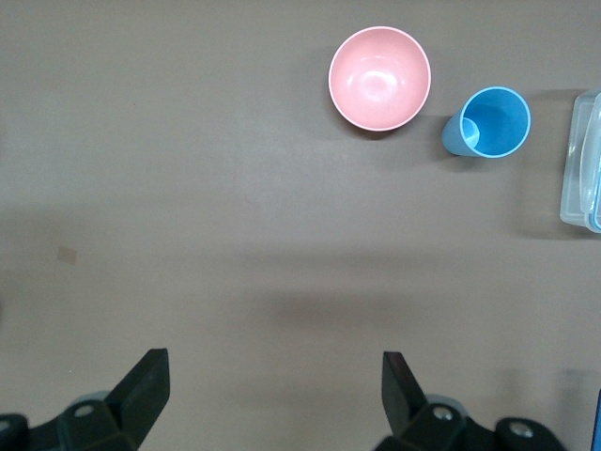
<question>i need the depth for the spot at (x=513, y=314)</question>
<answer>55.9 centimeters</answer>
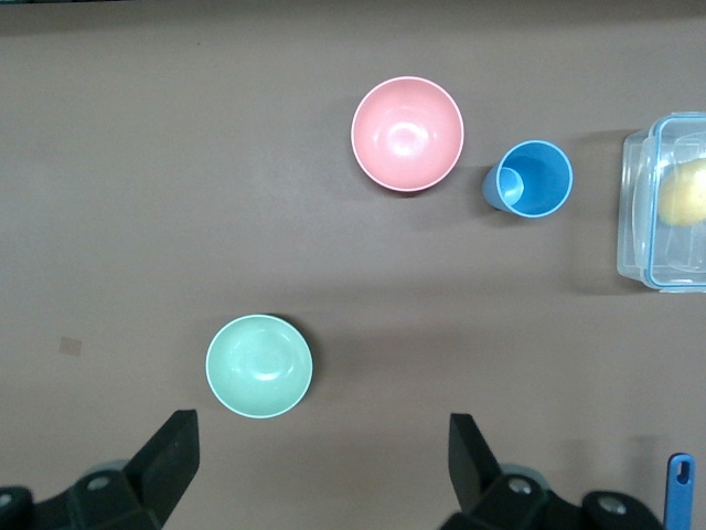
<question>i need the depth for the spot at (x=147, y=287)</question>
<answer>59.1 centimeters</answer>
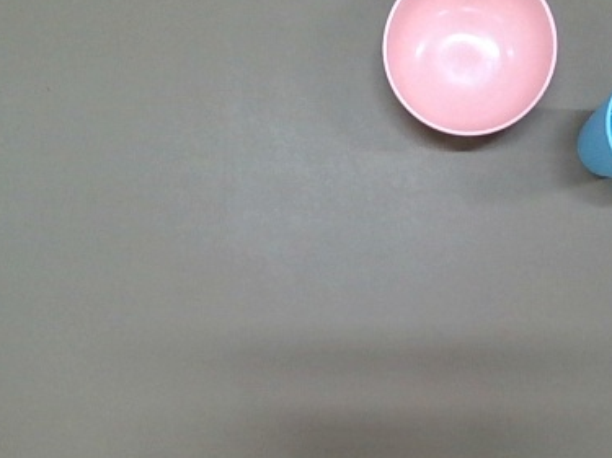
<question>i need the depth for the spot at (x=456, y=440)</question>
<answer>54.7 centimeters</answer>
